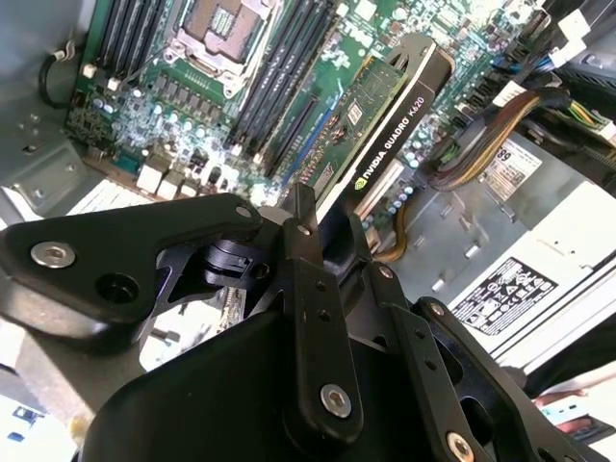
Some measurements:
1. What's the camera depth reading for the gpu near column 390, row 130?
5 inches
2. What's the camera depth reading for point column 295, row 320?
3 inches
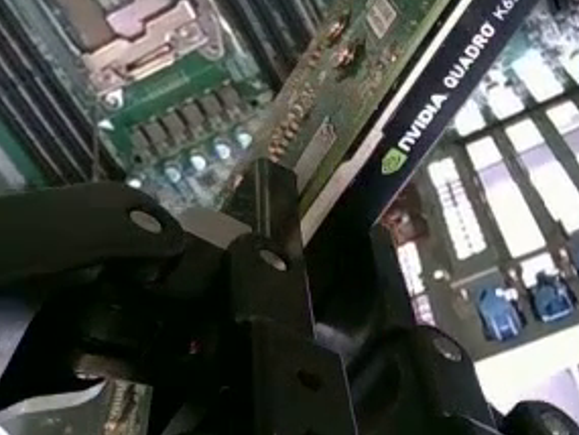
3. What's the camera depth reading for the black shroud near column 452, row 49?
5 inches
4. What's the camera depth reading for point column 431, row 299?
13 inches
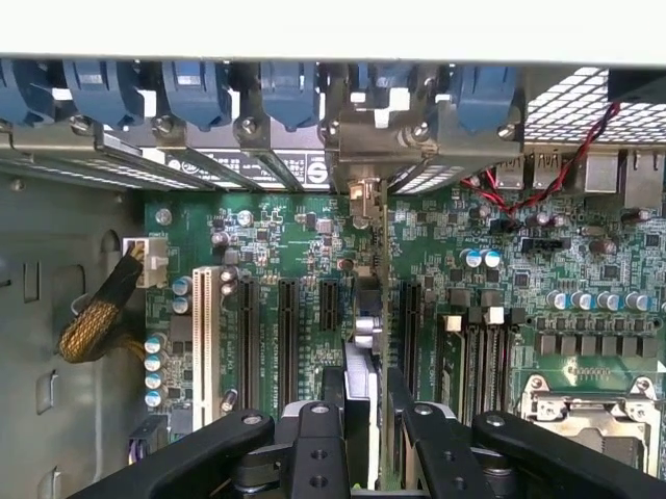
5. What's the camera depth reading for the gpu near column 365, row 343?
7 inches
6. What's the camera depth reading for point column 265, row 313?
8 inches
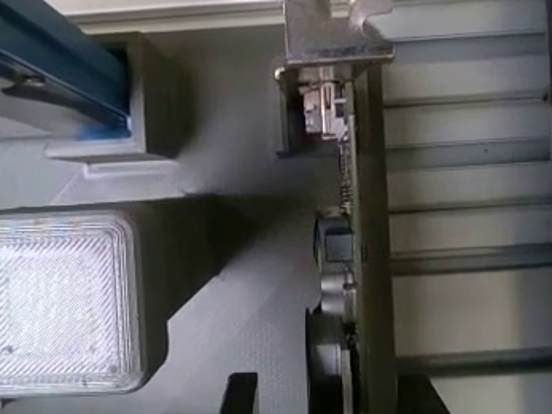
7. What's the camera depth reading for the silver bracket near column 333, row 34?
4 inches
8. What's the camera depth reading for the gpu near column 360, row 242?
6 inches
